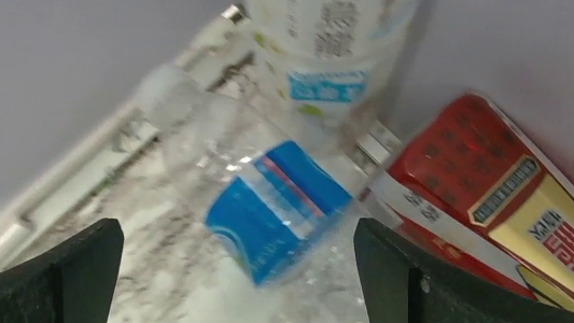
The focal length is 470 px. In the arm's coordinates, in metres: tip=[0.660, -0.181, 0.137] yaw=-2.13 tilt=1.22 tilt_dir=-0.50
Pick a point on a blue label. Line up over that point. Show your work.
Blue label: at (277, 207)
Where the gripper would land: (260, 254)
Gap right in the picture ~ 0.009 m
Gap up in the picture ~ 0.018 m
Picture right, in the arm's axes = (cos(yaw), sin(yaw)) = (cos(-2.13), sin(-2.13)) = (-0.531, -0.848)
Picture up, in the arm's axes = (-sin(yaw), cos(yaw)) = (0.848, -0.531)
Move = gap right * picture right + gap up * picture up = 0.009 * (-0.531, -0.848) + 0.018 * (0.848, -0.531) = (0.010, -0.017) m
Goal = tip + move = (0.660, -0.181) + (0.010, -0.017) = (0.670, -0.198) m
Distance to move = sqrt(0.010**2 + (-0.017)**2) = 0.01972 m
Lined up before the move (within 0.02 m)? 0.01972 < 0.02, so yes
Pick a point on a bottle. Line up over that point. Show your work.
Bottle: at (248, 180)
Where the gripper would land: (260, 254)
Gap right in the picture ~ -0.004 m
Gap up in the picture ~ 0.031 m
Picture right, in the arm's axes = (cos(yaw), sin(yaw)) = (cos(-2.13), sin(-2.13)) = (-0.531, -0.848)
Picture up, in the arm's axes = (-sin(yaw), cos(yaw)) = (0.848, -0.531)
Move = gap right * picture right + gap up * picture up = -0.004 * (-0.531, -0.848) + 0.031 * (0.848, -0.531) = (0.028, -0.013) m
Goal = tip + move = (0.660, -0.181) + (0.028, -0.013) = (0.688, -0.194) m
Distance to move = sqrt(0.028**2 + (-0.013)**2) = 0.031 m
Lined up before the move (within 0.02 m)? 0.031 >= 0.02, so no
